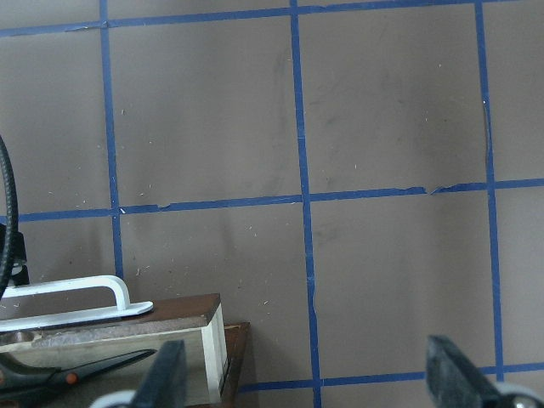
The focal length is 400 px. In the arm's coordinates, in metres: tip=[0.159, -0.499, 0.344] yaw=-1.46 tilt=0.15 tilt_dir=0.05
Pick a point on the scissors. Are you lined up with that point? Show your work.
Scissors: pixel (27, 386)
Spot straight below the gripper: (283, 263)
Offset right in the picture ≈ -0.220 m
Offset up in the picture ≈ -0.082 m
Picture right, in the arm's axes = (cos(yaw), sin(yaw)) = (cos(-1.46), sin(-1.46)) = (0.111, -0.994)
Picture up, in the arm's axes = (-sin(yaw), cos(yaw)) = (0.994, 0.111)
Move = offset right × picture right + offset up × picture up = -0.220 × (0.111, -0.994) + (-0.082) × (0.994, 0.111) = (-0.106, 0.210) m
Goal = tip + move = (0.159, -0.499) + (-0.106, 0.210) = (0.053, -0.289) m
Length of the move = √((-0.106)² + 0.210²) = 0.235 m
Lined up (within 0.02 m)? 0.235 ≥ 0.02, so no
